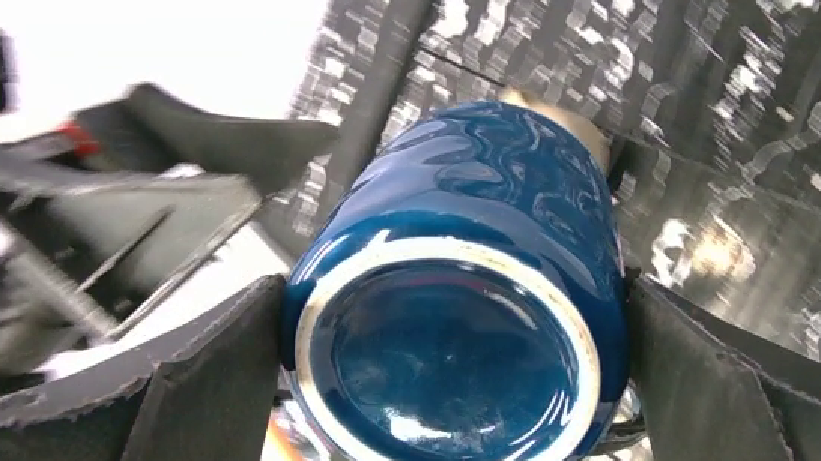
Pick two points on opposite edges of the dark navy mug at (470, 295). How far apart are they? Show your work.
Physical span ~ 7.5 cm
Opposite edges: (281, 317), (623, 278)
Span in the image = sqrt((623 - 281)**2 + (317 - 278)**2) = 344 px
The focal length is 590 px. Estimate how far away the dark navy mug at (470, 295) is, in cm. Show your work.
Distance from the camera = focal length * physical span / span in the image = 590 * 7.5 / 344 = 12.9 cm
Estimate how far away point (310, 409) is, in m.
0.135
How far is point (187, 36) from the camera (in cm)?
67.4
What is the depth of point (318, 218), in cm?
68.0
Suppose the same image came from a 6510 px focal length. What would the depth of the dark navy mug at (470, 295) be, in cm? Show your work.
Distance from the camera = focal length * physical span / span in the image = 6510 * 7.5 / 344 = 141.9 cm
